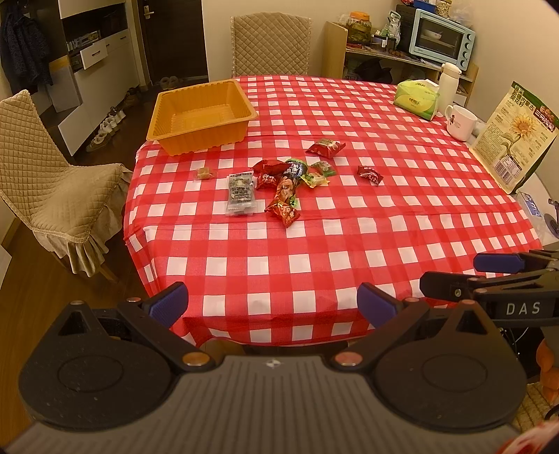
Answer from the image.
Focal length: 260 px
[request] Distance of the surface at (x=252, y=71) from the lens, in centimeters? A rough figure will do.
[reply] 130 cm
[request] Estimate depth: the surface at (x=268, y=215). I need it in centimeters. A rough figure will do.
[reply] 40 cm
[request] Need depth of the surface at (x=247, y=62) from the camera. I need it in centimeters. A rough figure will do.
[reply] 126 cm
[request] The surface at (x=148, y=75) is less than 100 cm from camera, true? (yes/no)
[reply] No
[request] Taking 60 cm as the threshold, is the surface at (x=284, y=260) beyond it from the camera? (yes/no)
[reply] No
